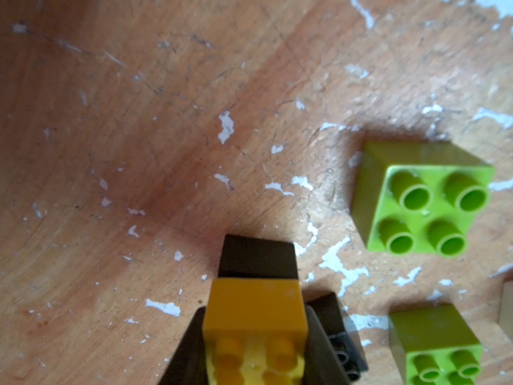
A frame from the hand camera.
Operator: For the fingertips to meet the black block near <254, 258>, what sideways, vertical and forward/back shift is required, in mm? Use a full sentence.
Robot: The three-part move needed to put the fingertips on the black block near <254, 258> is 1 mm to the right, 18 mm up and 13 mm forward.
Operator: How far would my fingertips travel in a straight line to get to the yellow brick, in mm? Use a full sentence.
Robot: From the fingertips, the distance to the yellow brick comes to 25 mm.
